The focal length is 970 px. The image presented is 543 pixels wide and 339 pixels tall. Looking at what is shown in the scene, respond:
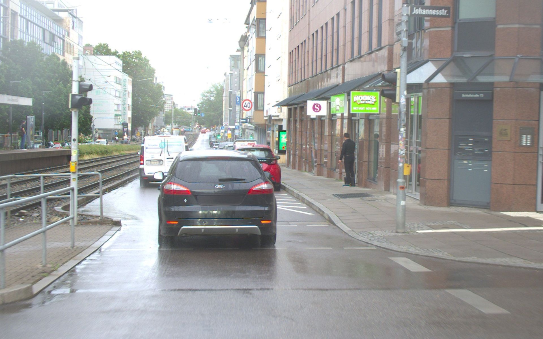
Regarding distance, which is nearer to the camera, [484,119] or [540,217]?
[540,217]

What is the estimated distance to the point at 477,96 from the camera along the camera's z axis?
20.6 m

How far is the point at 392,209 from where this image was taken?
2039 centimetres

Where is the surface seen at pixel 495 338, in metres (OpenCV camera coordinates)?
(1.84, 1.39, 7.89)

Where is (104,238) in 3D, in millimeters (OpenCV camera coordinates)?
(-2708, 1178, 15872)

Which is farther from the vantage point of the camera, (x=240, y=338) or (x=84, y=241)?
(x=84, y=241)

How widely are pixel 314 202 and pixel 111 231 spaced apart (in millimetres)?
8706

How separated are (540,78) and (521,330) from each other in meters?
11.8

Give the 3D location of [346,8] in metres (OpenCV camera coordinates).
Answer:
(2.88, -5.88, 36.37)

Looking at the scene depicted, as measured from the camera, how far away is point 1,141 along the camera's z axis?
50205 mm

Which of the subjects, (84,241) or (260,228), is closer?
(260,228)

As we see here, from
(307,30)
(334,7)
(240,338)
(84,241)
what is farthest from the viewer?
(307,30)

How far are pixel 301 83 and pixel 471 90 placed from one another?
3560cm

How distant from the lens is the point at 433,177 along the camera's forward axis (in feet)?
69.9

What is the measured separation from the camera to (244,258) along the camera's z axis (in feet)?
44.1

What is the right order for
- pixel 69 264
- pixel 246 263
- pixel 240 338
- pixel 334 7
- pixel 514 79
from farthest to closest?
pixel 334 7, pixel 514 79, pixel 246 263, pixel 69 264, pixel 240 338

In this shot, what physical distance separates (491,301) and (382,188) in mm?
17719

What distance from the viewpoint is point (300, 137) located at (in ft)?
180

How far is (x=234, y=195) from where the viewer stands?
44.7 feet

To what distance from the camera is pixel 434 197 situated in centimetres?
2128

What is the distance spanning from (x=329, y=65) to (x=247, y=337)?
3492cm

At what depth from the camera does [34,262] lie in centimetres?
1253

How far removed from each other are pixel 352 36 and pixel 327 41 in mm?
7809
